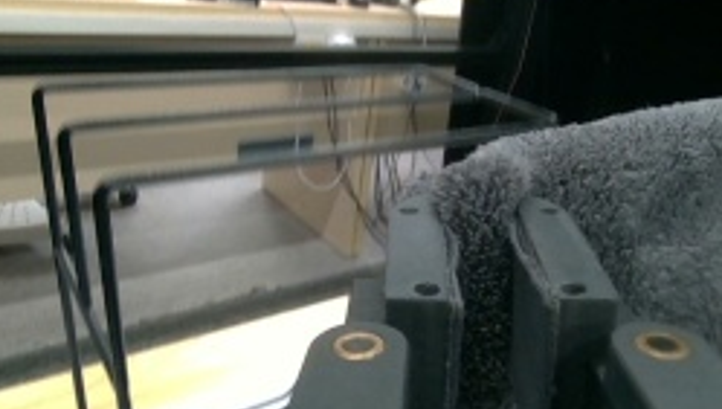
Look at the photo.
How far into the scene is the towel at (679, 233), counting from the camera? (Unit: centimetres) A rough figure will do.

Approximately 15 cm.

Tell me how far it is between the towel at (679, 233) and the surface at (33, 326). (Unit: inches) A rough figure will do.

Approximately 63 in.

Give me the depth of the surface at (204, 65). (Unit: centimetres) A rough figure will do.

Approximately 111 cm.

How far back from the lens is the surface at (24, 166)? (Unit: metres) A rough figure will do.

Approximately 1.36 m.

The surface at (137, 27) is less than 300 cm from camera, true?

Yes.

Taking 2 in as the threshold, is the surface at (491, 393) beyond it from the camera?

Yes.

